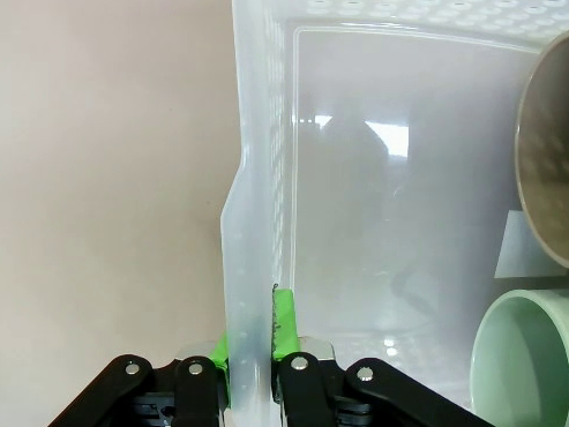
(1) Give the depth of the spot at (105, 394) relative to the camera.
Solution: 8.8cm
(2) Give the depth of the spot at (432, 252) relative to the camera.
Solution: 21.7cm
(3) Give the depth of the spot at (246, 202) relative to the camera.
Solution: 11.1cm
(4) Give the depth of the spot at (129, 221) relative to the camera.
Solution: 23.6cm
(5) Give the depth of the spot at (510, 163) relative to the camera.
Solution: 20.3cm
